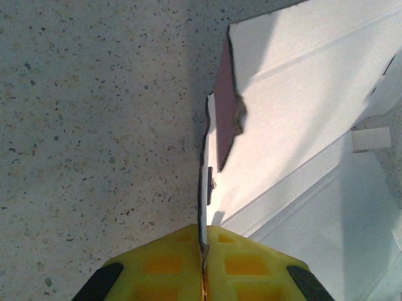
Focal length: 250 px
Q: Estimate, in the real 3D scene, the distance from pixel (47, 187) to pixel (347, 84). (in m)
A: Looks like 0.222 metres.
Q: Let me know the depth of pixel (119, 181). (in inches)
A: Pixel (119, 181) sits about 6.9 inches away.
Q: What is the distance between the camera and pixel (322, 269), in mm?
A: Depth: 226 millimetres.
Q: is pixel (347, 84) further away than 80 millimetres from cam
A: yes
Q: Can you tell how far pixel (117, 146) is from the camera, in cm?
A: It's about 17.8 centimetres away.
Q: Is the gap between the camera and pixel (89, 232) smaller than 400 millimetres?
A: yes
